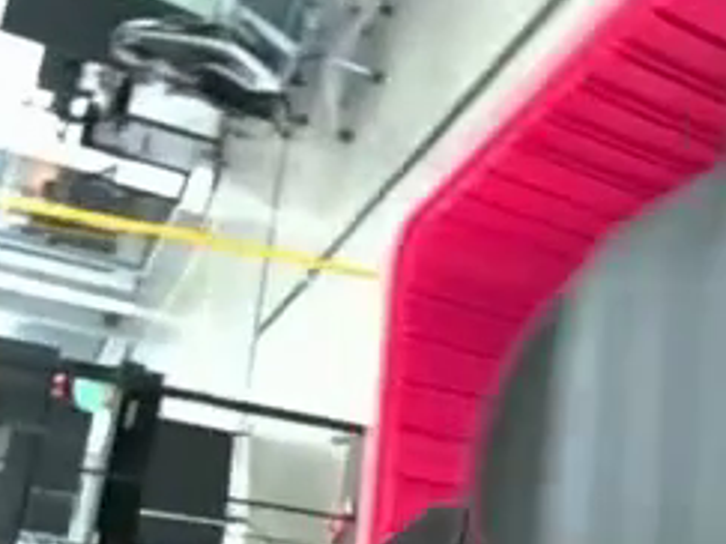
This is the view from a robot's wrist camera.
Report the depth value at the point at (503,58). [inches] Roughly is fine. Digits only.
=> 130
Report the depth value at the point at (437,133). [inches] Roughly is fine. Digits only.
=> 146
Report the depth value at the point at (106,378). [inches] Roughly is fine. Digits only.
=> 109
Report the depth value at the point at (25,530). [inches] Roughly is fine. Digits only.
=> 108
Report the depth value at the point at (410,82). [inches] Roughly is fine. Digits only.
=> 162
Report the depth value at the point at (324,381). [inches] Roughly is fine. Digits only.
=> 162
